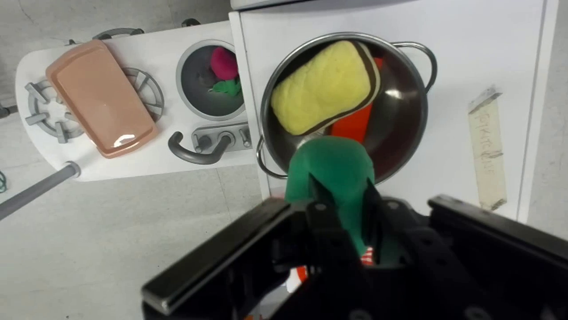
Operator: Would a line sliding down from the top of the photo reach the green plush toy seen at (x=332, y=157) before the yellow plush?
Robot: No.
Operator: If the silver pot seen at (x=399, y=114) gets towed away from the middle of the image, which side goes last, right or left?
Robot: Left.
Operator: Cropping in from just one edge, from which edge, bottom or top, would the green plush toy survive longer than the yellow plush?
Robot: Top.
